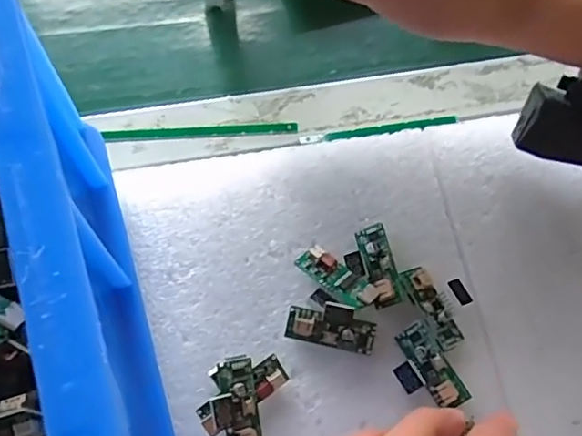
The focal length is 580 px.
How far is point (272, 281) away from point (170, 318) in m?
0.047

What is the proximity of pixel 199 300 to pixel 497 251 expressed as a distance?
5.47 inches

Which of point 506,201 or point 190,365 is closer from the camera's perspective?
point 190,365

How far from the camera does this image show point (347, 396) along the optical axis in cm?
24.0

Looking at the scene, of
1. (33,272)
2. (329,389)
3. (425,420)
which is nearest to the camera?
(33,272)

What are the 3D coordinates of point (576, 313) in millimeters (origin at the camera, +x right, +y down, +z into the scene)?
(130, 44, 255)

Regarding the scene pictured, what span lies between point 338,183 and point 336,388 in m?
0.097

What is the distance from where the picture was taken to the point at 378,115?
33.7 cm

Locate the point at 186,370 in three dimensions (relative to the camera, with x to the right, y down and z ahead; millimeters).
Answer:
(-44, 65, 243)

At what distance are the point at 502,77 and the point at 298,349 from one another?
0.705 ft

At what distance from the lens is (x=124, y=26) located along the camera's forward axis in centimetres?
37.0

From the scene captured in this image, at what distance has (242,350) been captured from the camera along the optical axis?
0.813 feet

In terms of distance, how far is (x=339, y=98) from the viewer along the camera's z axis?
34.2cm

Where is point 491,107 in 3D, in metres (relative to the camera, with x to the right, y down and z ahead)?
(0.119, -0.064, 0.338)

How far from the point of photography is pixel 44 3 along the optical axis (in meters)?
0.371

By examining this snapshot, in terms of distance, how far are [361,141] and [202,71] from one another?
4.84 inches

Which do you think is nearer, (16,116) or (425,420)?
(16,116)

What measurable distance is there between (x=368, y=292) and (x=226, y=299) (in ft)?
0.209

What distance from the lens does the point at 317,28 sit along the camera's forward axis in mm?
381

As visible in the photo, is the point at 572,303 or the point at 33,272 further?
the point at 572,303

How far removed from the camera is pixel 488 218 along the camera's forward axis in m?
0.271

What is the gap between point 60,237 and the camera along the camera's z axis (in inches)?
5.38

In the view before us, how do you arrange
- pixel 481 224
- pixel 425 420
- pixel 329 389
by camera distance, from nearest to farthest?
1. pixel 425 420
2. pixel 329 389
3. pixel 481 224
